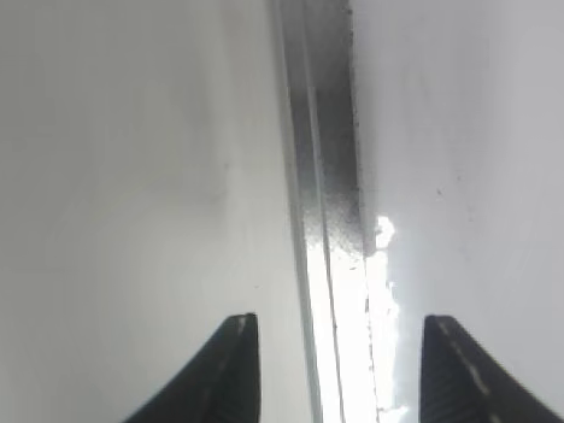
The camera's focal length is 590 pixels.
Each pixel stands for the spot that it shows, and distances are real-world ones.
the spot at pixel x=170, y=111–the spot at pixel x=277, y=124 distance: 29 millimetres
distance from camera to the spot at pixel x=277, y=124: 161 millimetres
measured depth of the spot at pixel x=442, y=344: 101 millimetres
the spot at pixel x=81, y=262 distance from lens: 171 millimetres
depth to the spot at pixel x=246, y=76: 157 millimetres
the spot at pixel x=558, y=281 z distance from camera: 178 millimetres
